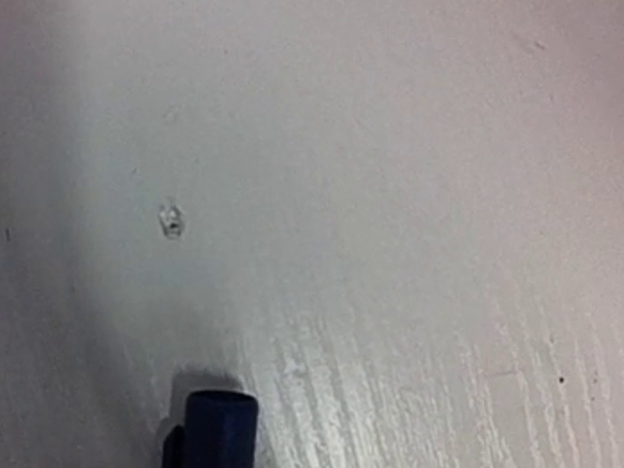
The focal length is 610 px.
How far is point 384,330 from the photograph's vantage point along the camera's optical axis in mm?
101

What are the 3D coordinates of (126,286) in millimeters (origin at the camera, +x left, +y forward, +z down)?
(28, 91, 8)

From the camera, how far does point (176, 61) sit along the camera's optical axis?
0.094 metres

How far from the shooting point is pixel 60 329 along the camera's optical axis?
0.088 m

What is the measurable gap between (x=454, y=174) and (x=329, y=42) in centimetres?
3.1

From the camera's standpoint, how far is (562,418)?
0.359 ft

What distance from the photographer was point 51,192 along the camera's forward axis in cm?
8.8

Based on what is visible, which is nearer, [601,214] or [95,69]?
[95,69]

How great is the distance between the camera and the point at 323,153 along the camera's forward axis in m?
0.099

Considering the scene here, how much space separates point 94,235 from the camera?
0.090 m

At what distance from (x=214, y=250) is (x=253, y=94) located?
2.6 centimetres

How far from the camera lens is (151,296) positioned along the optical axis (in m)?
0.092

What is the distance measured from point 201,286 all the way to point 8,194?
34 millimetres

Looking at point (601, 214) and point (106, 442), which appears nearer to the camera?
point (106, 442)

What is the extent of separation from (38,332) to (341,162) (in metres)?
0.056

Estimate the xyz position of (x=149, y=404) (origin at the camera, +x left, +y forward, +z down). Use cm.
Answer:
(2.5, 9.0, 2.7)

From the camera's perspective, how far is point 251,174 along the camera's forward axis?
0.096 meters

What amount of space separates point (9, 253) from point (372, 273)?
0.191 feet

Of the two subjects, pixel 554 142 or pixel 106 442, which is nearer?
pixel 106 442

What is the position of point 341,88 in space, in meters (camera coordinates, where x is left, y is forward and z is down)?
(-0.005, 0.101, -0.024)

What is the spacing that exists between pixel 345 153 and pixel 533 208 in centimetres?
3.8
